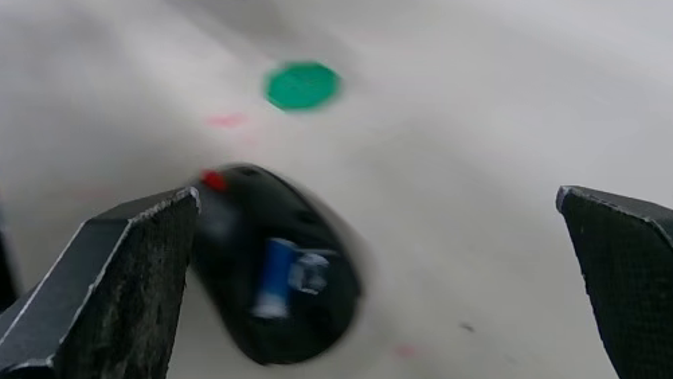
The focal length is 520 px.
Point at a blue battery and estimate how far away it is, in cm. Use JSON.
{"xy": [281, 253], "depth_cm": 20.9}
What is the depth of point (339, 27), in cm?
37.3
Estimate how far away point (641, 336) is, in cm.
7.6
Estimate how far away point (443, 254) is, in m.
0.228
